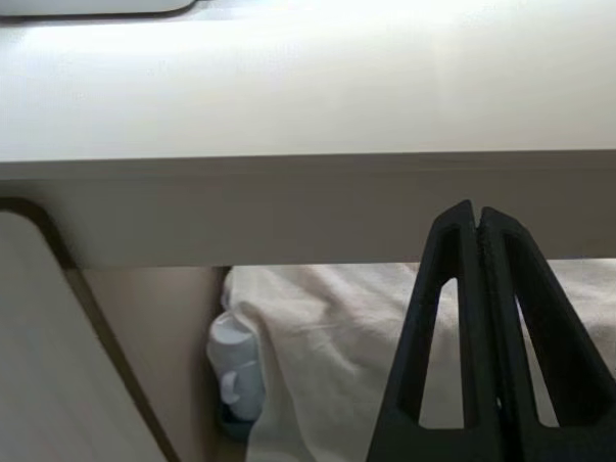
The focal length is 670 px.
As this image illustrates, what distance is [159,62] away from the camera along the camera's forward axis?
0.557 m

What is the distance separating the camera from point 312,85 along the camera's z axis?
1.652 feet

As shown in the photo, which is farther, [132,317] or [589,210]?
[132,317]

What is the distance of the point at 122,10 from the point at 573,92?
0.401 m

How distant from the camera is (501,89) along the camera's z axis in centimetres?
46.8

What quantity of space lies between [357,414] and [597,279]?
0.320 m

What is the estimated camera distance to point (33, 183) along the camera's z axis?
48.5 cm

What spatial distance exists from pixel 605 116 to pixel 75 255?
395 mm

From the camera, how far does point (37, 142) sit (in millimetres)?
483

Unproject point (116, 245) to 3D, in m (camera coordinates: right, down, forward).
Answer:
(-0.136, 0.011, 0.514)

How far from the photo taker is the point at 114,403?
0.636 m

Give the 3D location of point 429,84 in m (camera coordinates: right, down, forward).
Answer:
(0.090, -0.107, 0.485)

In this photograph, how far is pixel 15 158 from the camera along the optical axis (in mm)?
470

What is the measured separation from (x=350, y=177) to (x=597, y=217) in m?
0.171

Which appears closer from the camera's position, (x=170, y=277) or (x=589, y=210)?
(x=589, y=210)

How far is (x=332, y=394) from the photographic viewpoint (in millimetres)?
766

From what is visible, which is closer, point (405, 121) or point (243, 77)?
point (405, 121)

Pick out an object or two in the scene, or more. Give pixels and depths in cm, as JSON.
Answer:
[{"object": "counter", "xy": [419, 196], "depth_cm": 44.2}]
